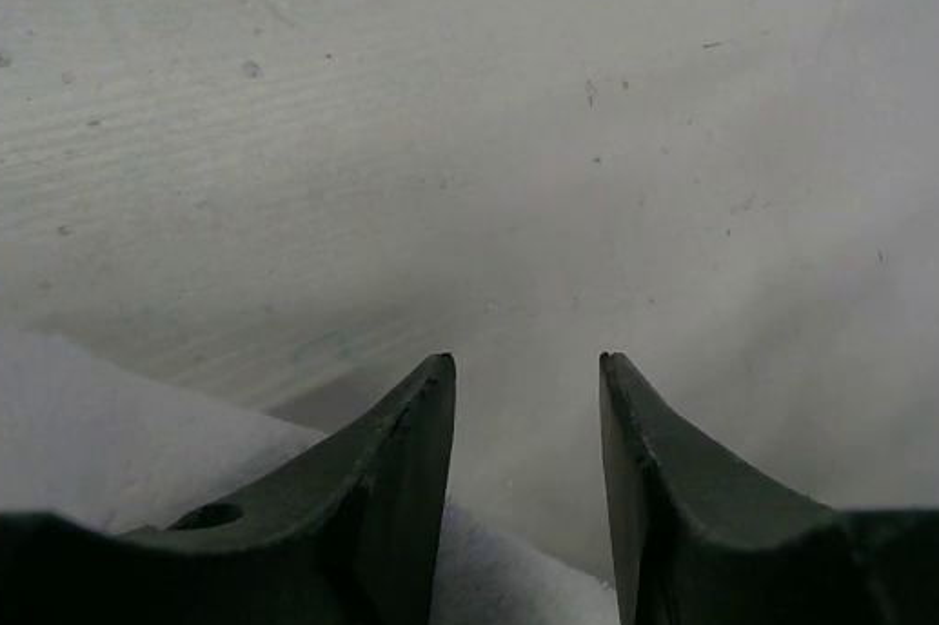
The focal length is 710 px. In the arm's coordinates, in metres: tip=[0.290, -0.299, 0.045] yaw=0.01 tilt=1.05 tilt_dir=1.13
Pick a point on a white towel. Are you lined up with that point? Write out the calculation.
White towel: pixel (86, 440)
Spot straight below the gripper: (441, 350)
Gap right in the image ≈ -0.075 m
Gap up in the image ≈ -0.011 m
Image right, in the arm's axes = (cos(yaw), sin(yaw)) = (cos(0.01), sin(0.01)) = (1.000, 0.010)
Image up, in the arm's axes = (-sin(yaw), cos(yaw)) = (-0.010, 1.000)
Move = gap right × image right + gap up × image up = -0.075 × (1.000, 0.010) + (-0.011) × (-0.010, 1.000) = (-0.075, -0.012) m
Target = tip + move = (0.290, -0.299) + (-0.075, -0.012) = (0.215, -0.311) m
Length of the move = √((-0.075)² + (-0.012)²) = 0.076 m
Lined up (within 0.02 m)? 0.076 ≥ 0.02, so no
